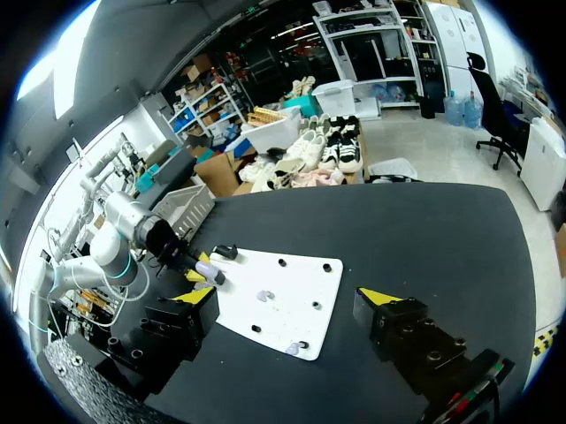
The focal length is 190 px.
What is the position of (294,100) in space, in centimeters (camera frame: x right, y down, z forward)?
(5.5, -94.2, 122.4)

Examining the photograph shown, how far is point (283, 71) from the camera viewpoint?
8.768ft

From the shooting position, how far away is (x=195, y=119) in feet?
10.88

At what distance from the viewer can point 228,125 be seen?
3.23m

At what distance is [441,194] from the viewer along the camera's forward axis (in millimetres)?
271

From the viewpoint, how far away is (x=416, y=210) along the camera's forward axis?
0.28 metres

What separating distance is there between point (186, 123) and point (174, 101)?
40.73 inches

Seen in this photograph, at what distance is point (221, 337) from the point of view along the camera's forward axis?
0.27m

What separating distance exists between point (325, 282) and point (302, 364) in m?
0.13

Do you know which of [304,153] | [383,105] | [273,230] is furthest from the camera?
[383,105]

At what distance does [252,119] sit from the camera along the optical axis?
1.27 metres

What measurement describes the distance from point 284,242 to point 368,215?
0.551ft

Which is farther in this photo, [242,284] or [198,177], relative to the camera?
[198,177]

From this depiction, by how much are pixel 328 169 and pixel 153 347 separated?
0.88m

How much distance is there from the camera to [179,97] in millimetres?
3385

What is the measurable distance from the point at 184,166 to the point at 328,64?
2899 mm

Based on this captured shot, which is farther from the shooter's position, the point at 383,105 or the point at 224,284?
the point at 383,105

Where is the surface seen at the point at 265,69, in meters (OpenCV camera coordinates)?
(-0.413, -2.978, 2.724)

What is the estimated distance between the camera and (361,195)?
1.181ft

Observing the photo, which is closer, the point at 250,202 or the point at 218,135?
the point at 250,202

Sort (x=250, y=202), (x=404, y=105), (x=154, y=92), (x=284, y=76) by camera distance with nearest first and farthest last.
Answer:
(x=250, y=202)
(x=404, y=105)
(x=284, y=76)
(x=154, y=92)

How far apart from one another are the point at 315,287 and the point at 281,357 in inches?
4.69

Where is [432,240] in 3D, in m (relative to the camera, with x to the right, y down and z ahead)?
(0.234, 0.031, 0.232)
